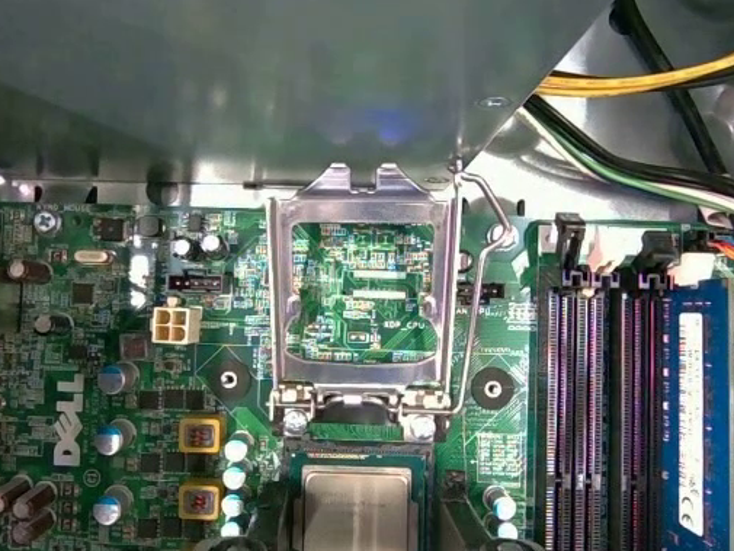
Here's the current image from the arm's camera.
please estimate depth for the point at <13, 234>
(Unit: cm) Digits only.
16.2

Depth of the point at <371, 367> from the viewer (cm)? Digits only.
16.1

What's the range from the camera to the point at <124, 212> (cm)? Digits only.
16.4

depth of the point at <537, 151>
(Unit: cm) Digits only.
17.8

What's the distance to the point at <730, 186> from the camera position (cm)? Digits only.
16.6

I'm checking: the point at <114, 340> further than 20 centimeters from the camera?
no

